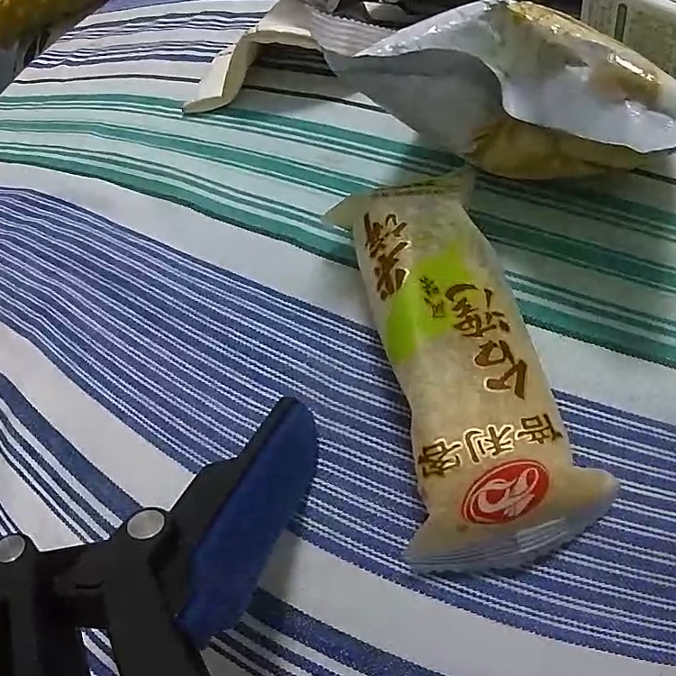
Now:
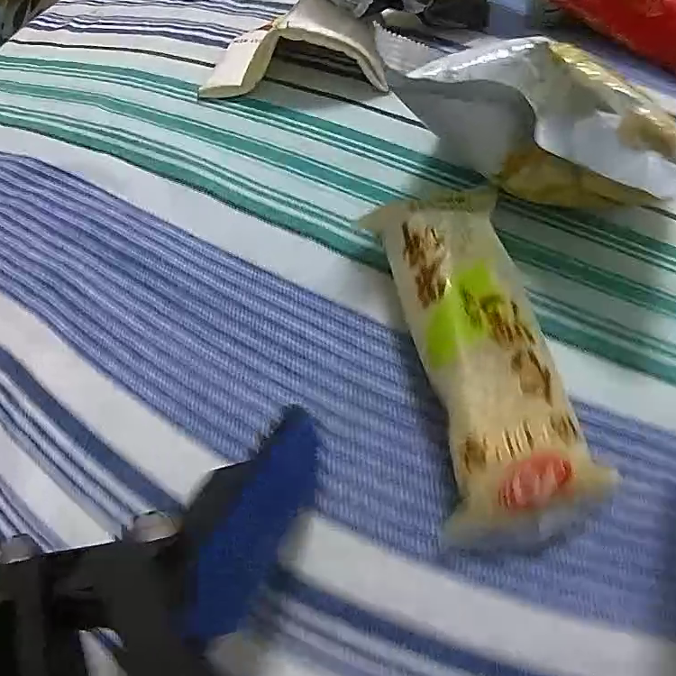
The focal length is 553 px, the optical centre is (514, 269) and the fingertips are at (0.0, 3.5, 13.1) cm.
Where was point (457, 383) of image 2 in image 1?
[415, 382]
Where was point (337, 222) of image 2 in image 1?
[311, 220]
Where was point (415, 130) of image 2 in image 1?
[390, 119]
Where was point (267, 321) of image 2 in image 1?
[241, 328]
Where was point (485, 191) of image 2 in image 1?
[461, 173]
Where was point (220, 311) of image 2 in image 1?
[197, 322]
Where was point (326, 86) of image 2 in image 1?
[308, 86]
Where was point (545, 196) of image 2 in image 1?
[527, 170]
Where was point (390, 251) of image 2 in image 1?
[357, 244]
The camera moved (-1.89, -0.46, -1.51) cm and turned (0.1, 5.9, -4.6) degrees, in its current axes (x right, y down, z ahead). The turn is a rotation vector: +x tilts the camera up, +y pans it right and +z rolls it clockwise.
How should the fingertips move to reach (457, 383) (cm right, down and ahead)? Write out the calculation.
In image 1: (415, 382)
Lens distortion: small
Without the rotation = (415, 382) rotated by (-0.1, -5.9, 4.6) degrees = (346, 375)
Shift in x = 346 - 457 = -111 px
Pixels from centre = 346 - 514 = -168 px
Depth = (focal length * move right - pixels from centre * move ahead) / shift = (553 * (-1.89) - (-168) * (-1.51)) / (-111) = (-1045.17 - 253.68) / (-111) = -1298.85 / (-111) = 11.7 cm
Right of the camera = (x - centre x) * depth / focal length = (457 - 514) * 11.7 / 553 = -1.2 cm
Down from the camera = (y - centre y) * depth / focal length = (383 - 269) * 11.7 / 553 = 2.4 cm
From the fingertips = (right, down, depth) - fingertips = (-1.2, 2.4, 11.7) - (0.0, 3.5, 13.1) = (-1.2, -1.1, -1.4) cm
If I closed now, would that point be between the fingertips? maybe
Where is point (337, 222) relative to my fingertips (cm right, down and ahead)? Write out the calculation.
In image 1: (311, 220)
Lens distortion: small
Without the rotation = (311, 220) rotated by (-0.1, -5.9, 4.6) degrees = (249, 200)
Shift in x = 249 - 337 = -88 px
Pixels from centre = 249 - 514 = -265 px
Depth = (focal length * move right - pixels from centre * move ahead) / shift = (553 * (-1.89) - (-265) * (-1.51)) / (-88) = (-1045.17 - 400.15) / (-88) = -1445.32 / (-88) = 16.4 cm
Right of the camera ≈ -5.5 cm
Down from the camera ≈ -1.5 cm
From the fingertips = (right, down, depth) - fingertips = (-5.5, -1.5, 16.4) - (0.0, 3.5, 13.1) = (-5.5, -5.0, 3.3) cm
If I closed now, would that point be between the fingertips? no
